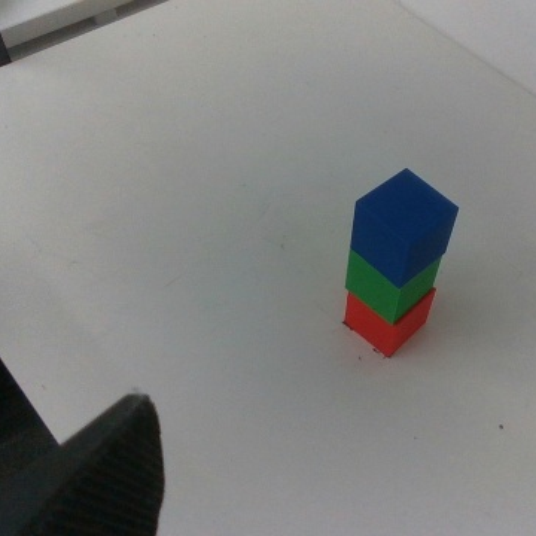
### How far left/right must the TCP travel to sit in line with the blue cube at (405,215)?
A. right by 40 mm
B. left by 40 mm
A. right by 40 mm

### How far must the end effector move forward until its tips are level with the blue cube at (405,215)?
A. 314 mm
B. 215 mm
A. 314 mm

